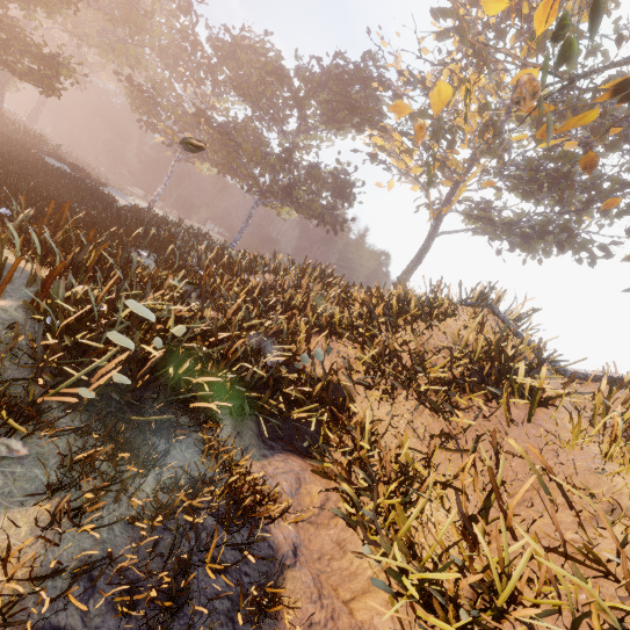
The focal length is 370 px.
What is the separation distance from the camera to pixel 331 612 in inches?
172

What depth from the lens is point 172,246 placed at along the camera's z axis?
38.5 feet

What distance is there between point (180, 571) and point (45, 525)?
1.36m

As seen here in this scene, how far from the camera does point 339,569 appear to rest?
535 centimetres

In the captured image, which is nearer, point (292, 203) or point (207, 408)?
point (207, 408)

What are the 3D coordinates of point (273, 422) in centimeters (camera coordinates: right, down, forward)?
(-90, 229, 777)

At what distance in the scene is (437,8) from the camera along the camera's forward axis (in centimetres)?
1963

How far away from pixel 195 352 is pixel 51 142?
55420 mm

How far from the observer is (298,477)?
6534 mm

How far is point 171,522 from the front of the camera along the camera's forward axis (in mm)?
4189

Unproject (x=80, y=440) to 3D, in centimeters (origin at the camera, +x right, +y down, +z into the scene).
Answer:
(-303, 162, 462)

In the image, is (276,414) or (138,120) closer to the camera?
(276,414)

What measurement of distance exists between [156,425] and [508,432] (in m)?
6.19

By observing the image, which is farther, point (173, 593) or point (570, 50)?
point (570, 50)

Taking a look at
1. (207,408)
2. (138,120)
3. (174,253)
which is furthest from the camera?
(138,120)

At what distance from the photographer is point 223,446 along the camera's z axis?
231 inches

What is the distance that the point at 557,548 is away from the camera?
15.4 ft

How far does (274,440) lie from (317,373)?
173 cm

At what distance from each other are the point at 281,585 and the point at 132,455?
94.9 inches

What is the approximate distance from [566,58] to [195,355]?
8.76 meters

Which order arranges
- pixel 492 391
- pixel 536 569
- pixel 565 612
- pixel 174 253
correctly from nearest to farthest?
pixel 565 612 → pixel 536 569 → pixel 492 391 → pixel 174 253

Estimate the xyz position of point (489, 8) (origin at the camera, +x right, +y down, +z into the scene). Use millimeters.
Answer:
(3525, -6237, 7874)

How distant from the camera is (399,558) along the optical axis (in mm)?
4167
